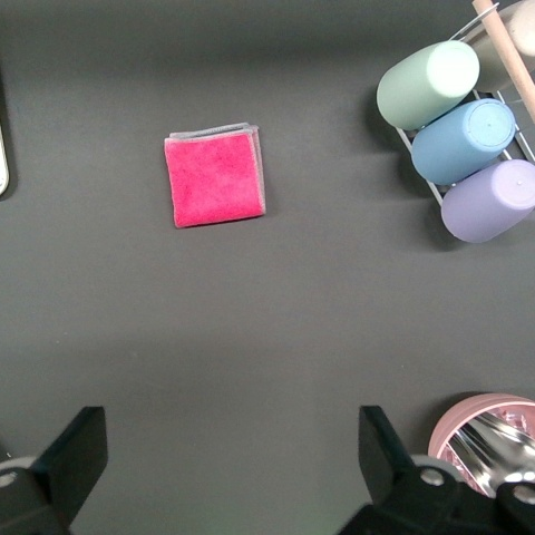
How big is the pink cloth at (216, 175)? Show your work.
True size ≈ 11.9 cm
Opposite edges: (210, 130), (222, 220)
Size in the image = √((222 - 210)² + (220 - 130)²) = 91 px
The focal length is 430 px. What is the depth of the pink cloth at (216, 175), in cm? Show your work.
Depth = focal length × true size / size in the image = 430 × 11.9 / 91 = 56.2 cm
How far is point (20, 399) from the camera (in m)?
0.637
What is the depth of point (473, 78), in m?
0.401
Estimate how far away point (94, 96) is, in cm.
57.1
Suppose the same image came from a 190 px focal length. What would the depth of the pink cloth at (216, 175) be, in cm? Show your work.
Depth = focal length × true size / size in the image = 190 × 11.9 / 91 = 24.8 cm
